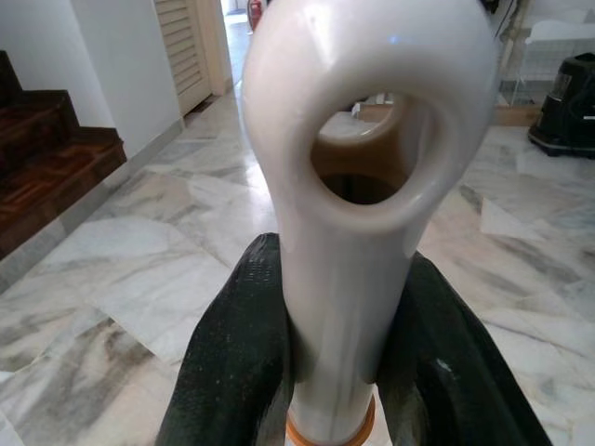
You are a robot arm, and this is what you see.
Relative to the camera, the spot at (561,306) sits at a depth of 1065 mm.
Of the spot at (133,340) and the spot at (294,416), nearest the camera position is the spot at (294,416).
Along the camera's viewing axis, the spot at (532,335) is 984 mm out.
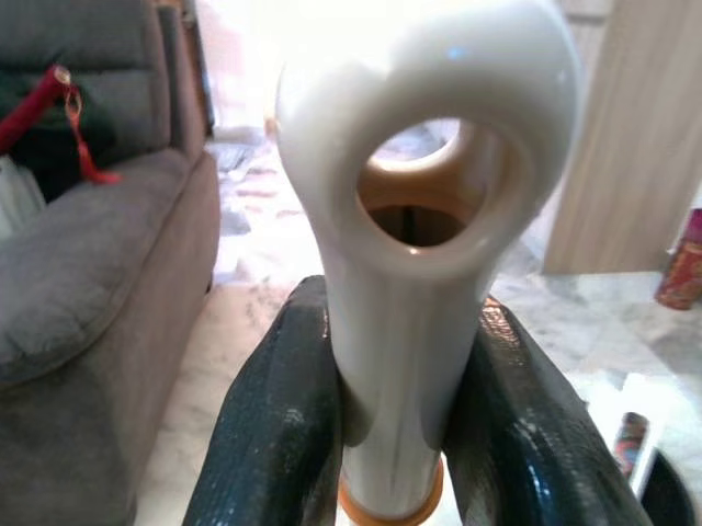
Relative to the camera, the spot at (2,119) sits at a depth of 807 mm.
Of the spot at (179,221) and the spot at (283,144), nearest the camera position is the spot at (283,144).
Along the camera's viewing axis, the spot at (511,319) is 77 mm out.
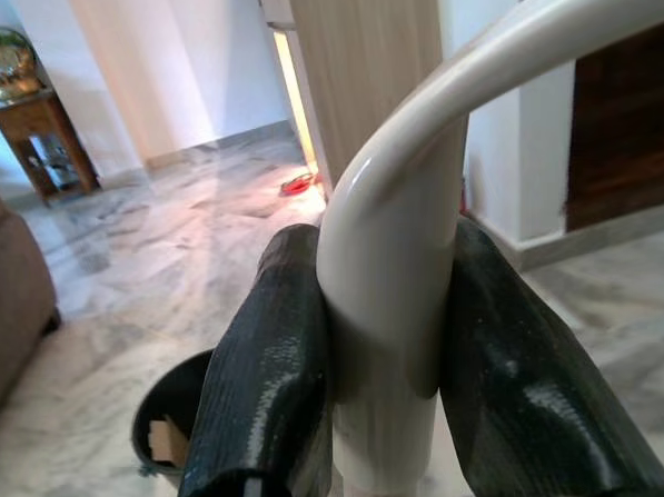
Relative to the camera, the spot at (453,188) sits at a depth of 62 mm.
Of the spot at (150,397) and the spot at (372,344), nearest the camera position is the spot at (372,344).
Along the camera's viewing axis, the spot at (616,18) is 67 mm out.
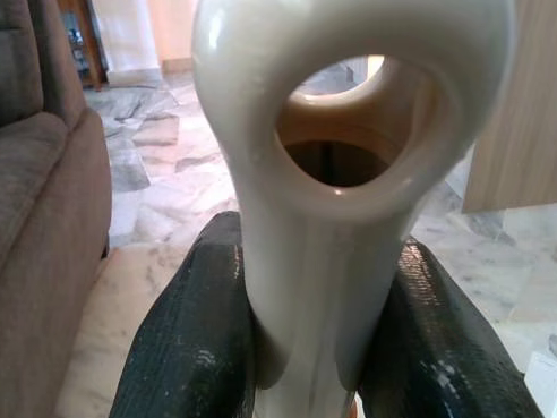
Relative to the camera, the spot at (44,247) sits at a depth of 806 mm.
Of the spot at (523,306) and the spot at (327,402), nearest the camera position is the spot at (327,402).
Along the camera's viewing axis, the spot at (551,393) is 617 mm out.
